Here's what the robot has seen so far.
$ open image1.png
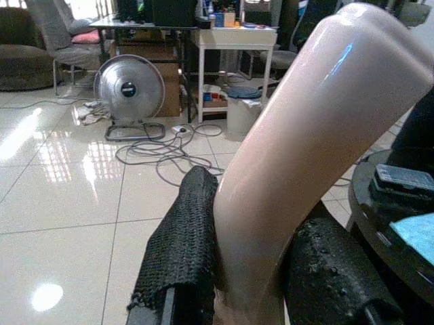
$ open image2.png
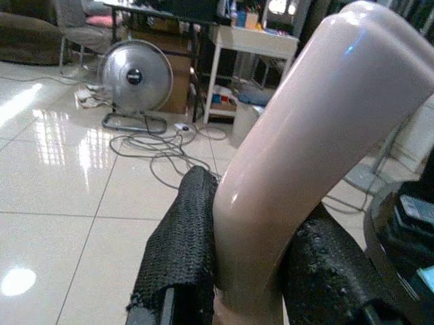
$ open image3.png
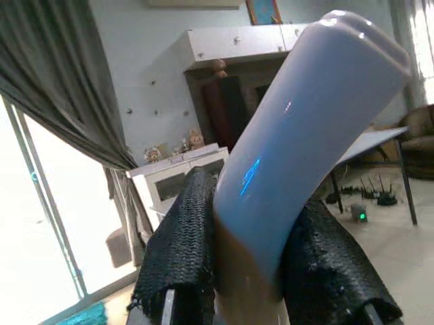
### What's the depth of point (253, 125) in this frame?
I'd estimate 3.1 in.

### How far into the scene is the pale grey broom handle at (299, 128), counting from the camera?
Approximately 2.5 in.

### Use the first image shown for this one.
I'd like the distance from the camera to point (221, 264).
2.8 in.

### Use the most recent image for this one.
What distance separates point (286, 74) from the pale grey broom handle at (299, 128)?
That's roughly 0.6 in.

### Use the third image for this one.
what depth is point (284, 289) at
It's 2.7 in away.

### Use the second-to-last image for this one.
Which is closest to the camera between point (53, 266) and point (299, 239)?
Point (299, 239) is closest.

